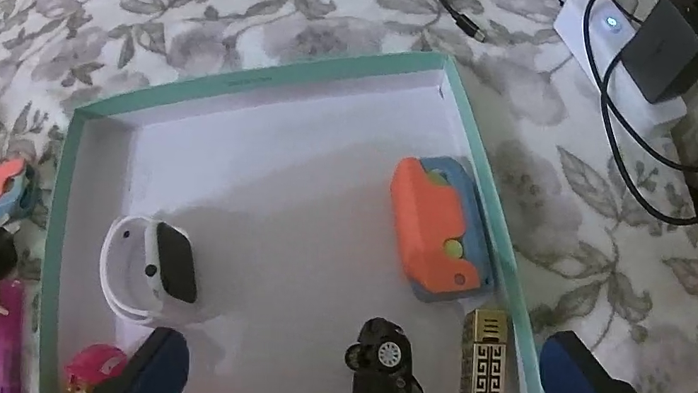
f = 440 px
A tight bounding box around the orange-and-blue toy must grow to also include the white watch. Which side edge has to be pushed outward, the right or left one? left
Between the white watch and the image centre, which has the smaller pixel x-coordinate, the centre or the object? the object
